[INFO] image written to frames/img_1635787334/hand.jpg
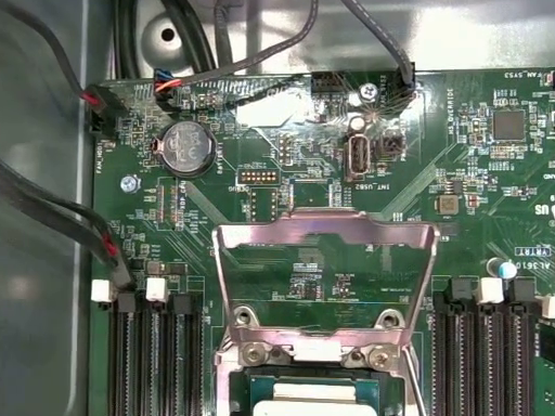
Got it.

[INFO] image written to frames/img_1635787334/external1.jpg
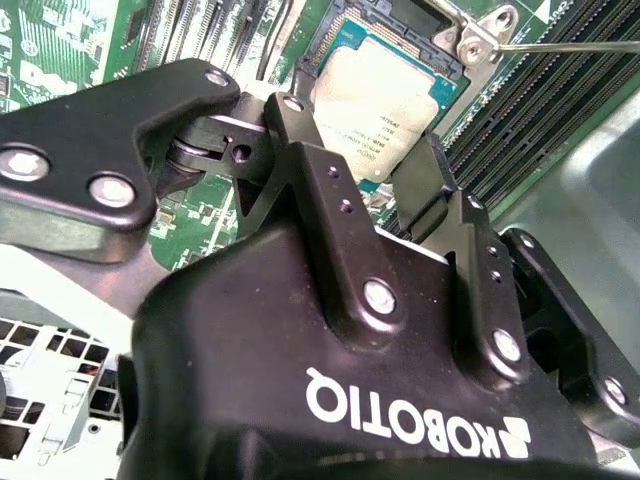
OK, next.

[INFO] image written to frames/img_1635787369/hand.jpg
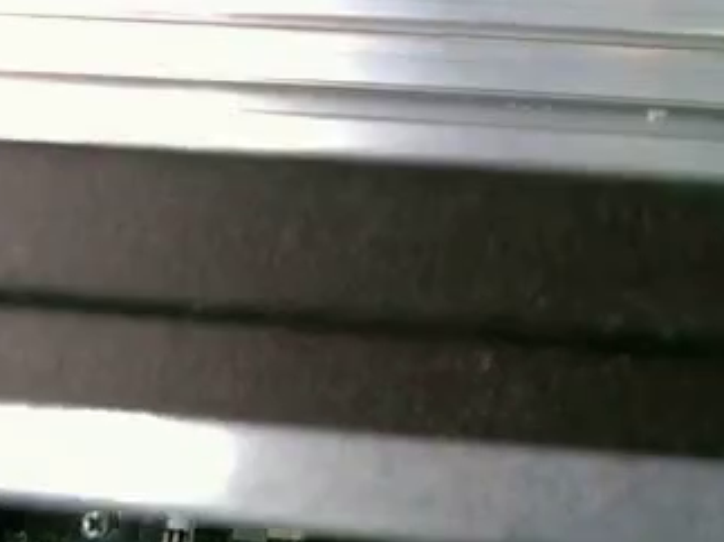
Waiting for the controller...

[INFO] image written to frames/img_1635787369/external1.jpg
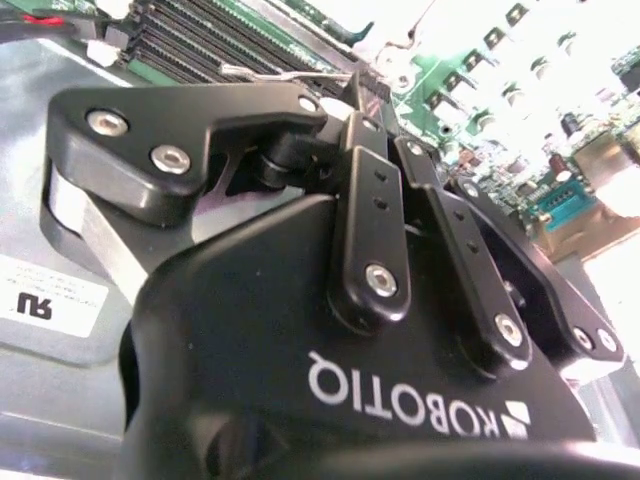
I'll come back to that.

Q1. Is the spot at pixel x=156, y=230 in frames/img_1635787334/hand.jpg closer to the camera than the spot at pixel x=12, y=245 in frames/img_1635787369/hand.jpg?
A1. No.

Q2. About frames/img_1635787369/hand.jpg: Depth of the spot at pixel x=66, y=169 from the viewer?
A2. 4.7 cm.

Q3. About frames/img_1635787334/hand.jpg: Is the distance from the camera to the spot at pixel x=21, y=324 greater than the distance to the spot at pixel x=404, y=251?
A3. No.

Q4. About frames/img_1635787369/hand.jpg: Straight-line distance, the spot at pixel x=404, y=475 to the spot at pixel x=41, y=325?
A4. 2.1 cm.

